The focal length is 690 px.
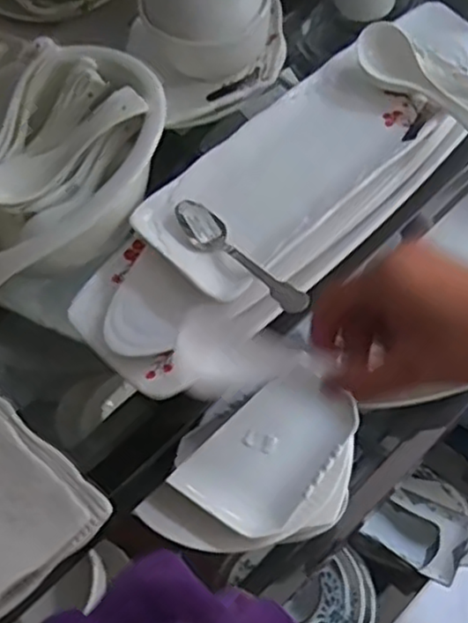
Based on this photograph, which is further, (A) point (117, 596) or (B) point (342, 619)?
(B) point (342, 619)

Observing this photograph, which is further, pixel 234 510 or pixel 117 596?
pixel 234 510

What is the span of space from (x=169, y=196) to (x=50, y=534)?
27.1 cm

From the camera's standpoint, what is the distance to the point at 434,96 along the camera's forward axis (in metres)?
0.573

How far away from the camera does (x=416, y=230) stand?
0.844 metres

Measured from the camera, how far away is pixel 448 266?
1.097 feet

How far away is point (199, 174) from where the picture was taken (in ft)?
1.899

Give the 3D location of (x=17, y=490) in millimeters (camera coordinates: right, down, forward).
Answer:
(-142, 119, 469)

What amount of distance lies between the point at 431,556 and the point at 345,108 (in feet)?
2.810

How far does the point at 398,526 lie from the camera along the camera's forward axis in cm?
119.5

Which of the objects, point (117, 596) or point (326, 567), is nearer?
point (117, 596)

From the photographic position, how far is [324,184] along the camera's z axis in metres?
0.574

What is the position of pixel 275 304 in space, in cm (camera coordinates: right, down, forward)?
(3.0, -0.4, 49.1)

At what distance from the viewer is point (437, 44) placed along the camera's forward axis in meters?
0.665

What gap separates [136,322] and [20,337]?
0.448 meters

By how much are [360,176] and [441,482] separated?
0.851 metres

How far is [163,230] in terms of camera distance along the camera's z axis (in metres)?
0.554

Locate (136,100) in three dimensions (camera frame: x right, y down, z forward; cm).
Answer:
(-7.3, -16.0, 55.8)

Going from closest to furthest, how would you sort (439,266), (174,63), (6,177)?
(439,266)
(6,177)
(174,63)

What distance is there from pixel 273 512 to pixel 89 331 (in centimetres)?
26.7

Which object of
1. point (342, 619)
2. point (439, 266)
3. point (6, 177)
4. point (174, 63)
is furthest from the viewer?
point (342, 619)

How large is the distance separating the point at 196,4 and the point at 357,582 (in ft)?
2.911

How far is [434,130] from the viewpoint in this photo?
0.572m
